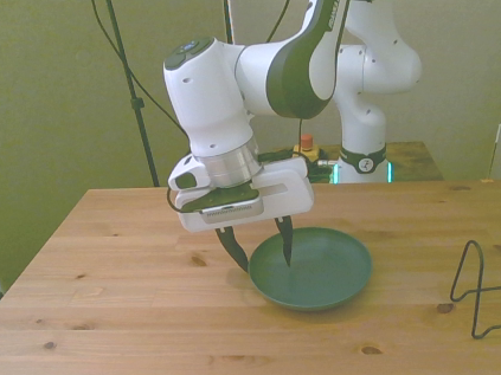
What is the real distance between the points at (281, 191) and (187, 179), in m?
0.13
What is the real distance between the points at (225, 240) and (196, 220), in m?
0.06
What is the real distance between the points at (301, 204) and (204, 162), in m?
0.15
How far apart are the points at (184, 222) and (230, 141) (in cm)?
16.6
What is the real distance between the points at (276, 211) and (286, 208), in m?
0.01
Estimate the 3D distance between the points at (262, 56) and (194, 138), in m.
0.14
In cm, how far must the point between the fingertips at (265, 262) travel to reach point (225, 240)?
7.7
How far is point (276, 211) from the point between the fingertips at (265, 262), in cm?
11.5
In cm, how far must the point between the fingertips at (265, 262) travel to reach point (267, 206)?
12.0
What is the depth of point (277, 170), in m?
0.63
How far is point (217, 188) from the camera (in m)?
0.65
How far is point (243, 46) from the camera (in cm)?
62.4
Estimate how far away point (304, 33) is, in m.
0.58
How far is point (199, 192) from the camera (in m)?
0.65
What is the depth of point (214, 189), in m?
0.66
